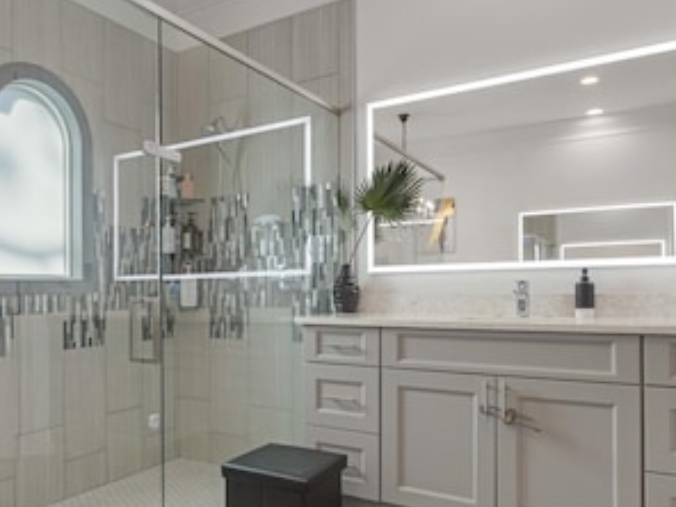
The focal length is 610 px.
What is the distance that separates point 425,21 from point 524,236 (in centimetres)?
122

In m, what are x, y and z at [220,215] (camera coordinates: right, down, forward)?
(-0.52, -0.16, 2.62)

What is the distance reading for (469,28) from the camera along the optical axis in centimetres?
324

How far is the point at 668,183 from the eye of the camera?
2.83 meters

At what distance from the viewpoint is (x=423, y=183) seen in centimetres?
324

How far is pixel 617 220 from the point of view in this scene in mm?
2886

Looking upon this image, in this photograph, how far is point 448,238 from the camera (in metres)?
3.17

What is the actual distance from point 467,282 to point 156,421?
1.65 m

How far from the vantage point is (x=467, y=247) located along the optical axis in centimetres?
313

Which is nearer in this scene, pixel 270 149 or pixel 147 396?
pixel 147 396

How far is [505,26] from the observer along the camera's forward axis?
10.4 feet

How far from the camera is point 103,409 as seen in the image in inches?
79.6

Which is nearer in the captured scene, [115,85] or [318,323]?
[115,85]

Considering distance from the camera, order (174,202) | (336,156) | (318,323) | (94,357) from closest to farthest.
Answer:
(94,357) → (174,202) → (318,323) → (336,156)

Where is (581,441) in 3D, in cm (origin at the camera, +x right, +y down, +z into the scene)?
(86, 70, 237)

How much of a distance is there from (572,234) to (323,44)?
1691 millimetres

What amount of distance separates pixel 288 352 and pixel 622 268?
150 cm

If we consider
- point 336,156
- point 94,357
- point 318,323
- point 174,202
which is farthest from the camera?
point 336,156

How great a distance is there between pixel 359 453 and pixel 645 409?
3.58 feet

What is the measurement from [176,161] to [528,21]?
1.82 metres

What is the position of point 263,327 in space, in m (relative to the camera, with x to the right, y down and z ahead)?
(-0.37, 0.36, 2.87)

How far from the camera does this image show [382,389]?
268cm

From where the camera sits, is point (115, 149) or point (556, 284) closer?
point (115, 149)
